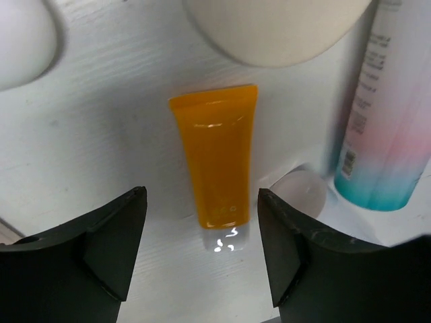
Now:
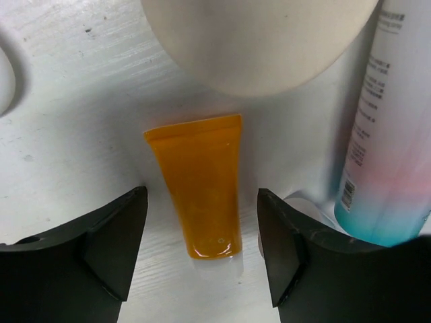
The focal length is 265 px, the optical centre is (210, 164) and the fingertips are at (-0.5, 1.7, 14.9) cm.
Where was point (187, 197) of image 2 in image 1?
[204, 165]
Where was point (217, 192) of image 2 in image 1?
[232, 161]
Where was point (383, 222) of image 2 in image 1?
[381, 184]
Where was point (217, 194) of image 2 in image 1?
[232, 163]
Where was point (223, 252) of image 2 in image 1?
[234, 222]
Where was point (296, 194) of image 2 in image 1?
[301, 167]
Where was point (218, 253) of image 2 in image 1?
[228, 223]
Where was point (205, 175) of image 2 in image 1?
[223, 143]
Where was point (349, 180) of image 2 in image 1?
[350, 150]
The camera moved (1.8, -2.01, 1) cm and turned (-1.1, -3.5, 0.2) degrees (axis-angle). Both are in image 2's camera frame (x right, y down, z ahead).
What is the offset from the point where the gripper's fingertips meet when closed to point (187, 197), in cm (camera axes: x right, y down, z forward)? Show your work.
Same point in image 1: (204, 165)
Lens distortion: small
Corrected for the turn = (204, 165) rotated by (1.1, 3.5, -0.2) degrees = (220, 160)
Parallax in y = 160 - 197 = -37 px
Pixels from centre = 160 - 164 = -4 px
Depth = (focal length * move down - pixels from centre * move ahead) / parallax = (265 * (-2.01) - (-4) * 1) / (-37) = (-532.65 - (-4)) / (-37) = -528.65 / (-37) = 14.3 cm
Right of the camera = (x - centre x) * depth / focal length = (187 - 210) * 14.3 / 265 = -1.2 cm
Down from the camera = (y - centre y) * depth / focal length = (197 - 164) * 14.3 / 265 = 1.8 cm
Offset = (right, down, depth) - fingertips = (-1.2, 1.8, 14.3) - (-0.5, 1.7, 14.9) = (-0.7, 0.1, -0.6) cm
Is that point where the fingertips would close? yes
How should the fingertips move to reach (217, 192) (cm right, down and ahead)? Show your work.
Same point in image 1: (232, 161)
Lens distortion: small
Corrected for the turn = (232, 161) rotated by (1.1, 3.5, -0.2) degrees = (248, 156)
Parallax in y = 156 - 192 = -36 px
Pixels from centre = 156 - 164 = -8 px
Depth = (focal length * move down - pixels from centre * move ahead) / parallax = (265 * (-2.01) - (-8) * 1) / (-36) = (-532.65 - (-8)) / (-36) = -524.65 / (-36) = 14.6 cm
Right of the camera = (x - centre x) * depth / focal length = (217 - 210) * 14.6 / 265 = 0.4 cm
Down from the camera = (y - centre y) * depth / focal length = (192 - 164) * 14.6 / 265 = 1.5 cm
Offset = (right, down, depth) - fingertips = (0.4, 1.5, 14.6) - (-0.5, 1.7, 14.9) = (0.9, -0.2, -0.3) cm
Is that point where the fingertips would close? yes
